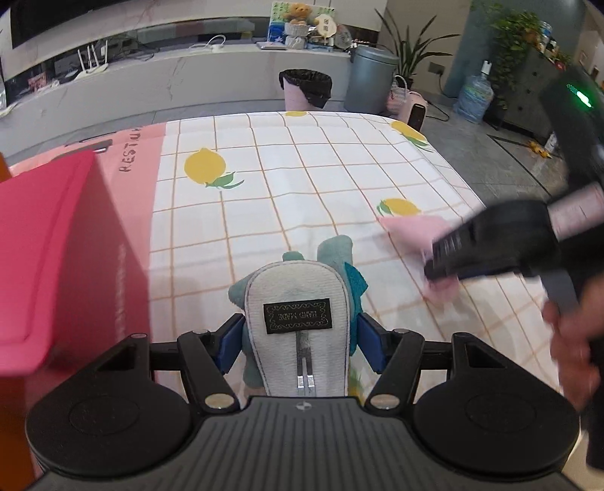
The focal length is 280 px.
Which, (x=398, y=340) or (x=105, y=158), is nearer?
(x=398, y=340)

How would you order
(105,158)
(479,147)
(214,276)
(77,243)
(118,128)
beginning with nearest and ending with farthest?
(77,243) < (214,276) < (105,158) < (118,128) < (479,147)

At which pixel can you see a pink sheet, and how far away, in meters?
[132, 159], 0.279 meters

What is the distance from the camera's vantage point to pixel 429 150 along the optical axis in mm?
395

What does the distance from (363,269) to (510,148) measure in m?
2.335

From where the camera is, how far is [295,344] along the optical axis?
125 millimetres

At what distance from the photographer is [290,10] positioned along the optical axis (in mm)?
1150

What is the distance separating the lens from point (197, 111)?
49.19 inches

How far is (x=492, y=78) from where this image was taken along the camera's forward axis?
1.642 metres

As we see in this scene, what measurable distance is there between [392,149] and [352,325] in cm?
30.6

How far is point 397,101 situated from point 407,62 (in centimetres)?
38.0

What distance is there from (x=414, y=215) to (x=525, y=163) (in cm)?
216.3

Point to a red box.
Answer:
(49,257)

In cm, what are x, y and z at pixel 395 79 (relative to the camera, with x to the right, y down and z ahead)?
(56.9, -105.4, 142.6)

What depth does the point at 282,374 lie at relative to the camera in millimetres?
124

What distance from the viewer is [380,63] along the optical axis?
116.7cm

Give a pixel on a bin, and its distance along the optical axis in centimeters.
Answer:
[306, 89], 108.5 centimeters

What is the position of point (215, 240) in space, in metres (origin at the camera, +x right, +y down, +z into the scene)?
(-0.072, -0.009, 0.226)

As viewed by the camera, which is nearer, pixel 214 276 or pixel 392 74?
pixel 214 276

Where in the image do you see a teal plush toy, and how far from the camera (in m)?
[298, 314], 0.127 m

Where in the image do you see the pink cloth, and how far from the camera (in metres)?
(412, 229), 0.250 metres

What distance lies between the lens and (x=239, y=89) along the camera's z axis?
1303 millimetres
